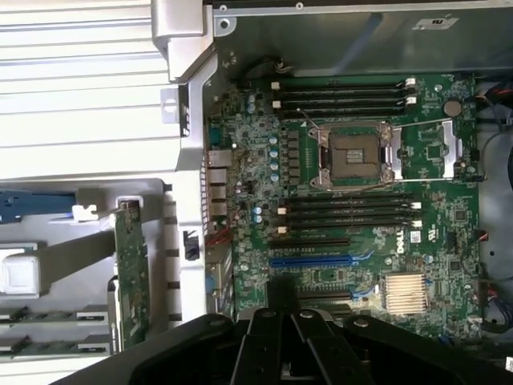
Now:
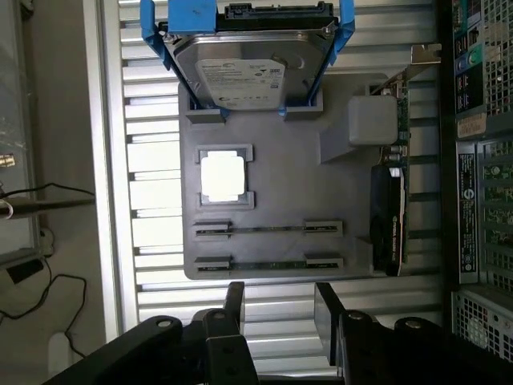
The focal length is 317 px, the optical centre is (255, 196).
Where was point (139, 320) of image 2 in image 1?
out of view
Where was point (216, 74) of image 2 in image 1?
out of view
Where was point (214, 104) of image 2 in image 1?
out of view
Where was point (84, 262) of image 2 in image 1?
hidden
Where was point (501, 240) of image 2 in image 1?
hidden
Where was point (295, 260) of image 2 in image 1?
[81, 340]
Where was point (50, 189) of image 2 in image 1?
out of view
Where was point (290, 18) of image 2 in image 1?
out of view
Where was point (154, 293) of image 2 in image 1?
out of view
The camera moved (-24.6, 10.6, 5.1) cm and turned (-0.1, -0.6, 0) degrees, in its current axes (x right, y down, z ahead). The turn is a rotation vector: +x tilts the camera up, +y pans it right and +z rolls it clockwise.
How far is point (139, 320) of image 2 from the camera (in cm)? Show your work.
In image 1: out of view, so can't triangulate
Depth: about 33.5 cm
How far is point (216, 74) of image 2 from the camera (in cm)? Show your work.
In image 1: out of view, so can't triangulate
Depth: about 22.5 cm
